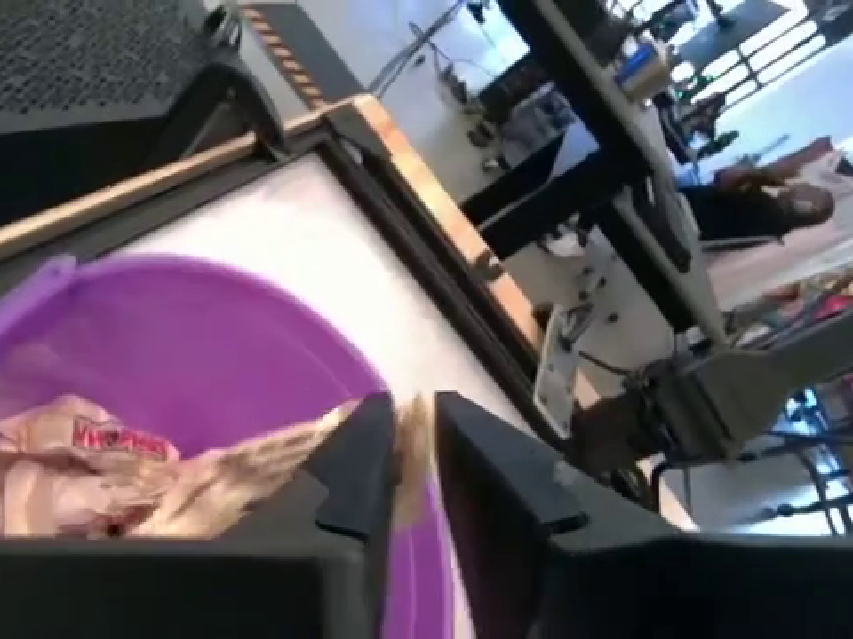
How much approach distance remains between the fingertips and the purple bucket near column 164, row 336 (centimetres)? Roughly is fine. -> 8 centimetres
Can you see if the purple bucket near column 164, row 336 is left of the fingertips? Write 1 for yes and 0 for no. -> 1
